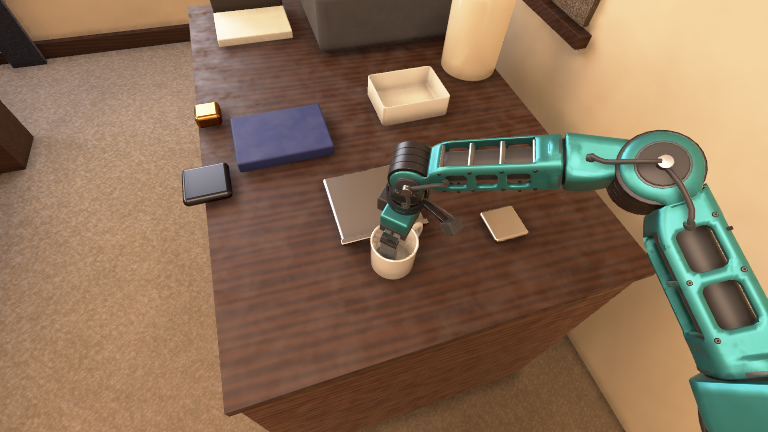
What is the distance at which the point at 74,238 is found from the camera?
1.72m

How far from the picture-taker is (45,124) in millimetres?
2115

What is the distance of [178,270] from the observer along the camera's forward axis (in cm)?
165.3

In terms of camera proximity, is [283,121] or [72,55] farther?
[72,55]

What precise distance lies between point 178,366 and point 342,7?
4.412 feet

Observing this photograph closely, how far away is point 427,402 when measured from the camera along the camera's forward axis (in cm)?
132.8

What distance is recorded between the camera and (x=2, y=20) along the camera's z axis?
7.136 feet

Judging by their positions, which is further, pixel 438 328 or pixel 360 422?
pixel 360 422

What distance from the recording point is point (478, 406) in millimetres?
1401

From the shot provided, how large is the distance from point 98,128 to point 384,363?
2249mm

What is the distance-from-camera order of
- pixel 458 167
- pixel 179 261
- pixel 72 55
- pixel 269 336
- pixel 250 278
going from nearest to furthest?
pixel 458 167 < pixel 269 336 < pixel 250 278 < pixel 179 261 < pixel 72 55

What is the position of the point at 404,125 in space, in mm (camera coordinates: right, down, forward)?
(53, -233, 1001)

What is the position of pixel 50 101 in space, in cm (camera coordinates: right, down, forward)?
(-190.7, -65.5, 222.3)

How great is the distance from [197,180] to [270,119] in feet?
0.75

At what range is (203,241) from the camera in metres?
1.74

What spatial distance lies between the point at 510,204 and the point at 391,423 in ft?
3.05

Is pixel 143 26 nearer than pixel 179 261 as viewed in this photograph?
No

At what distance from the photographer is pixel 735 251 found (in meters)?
0.39

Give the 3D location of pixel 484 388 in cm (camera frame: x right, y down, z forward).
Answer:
(37.2, 63.8, 143.8)

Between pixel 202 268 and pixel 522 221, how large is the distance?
137.1cm

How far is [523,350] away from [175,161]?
1850 mm

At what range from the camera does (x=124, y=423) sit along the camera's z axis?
4.317 feet

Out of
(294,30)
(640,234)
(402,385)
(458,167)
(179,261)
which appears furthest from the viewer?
(179,261)
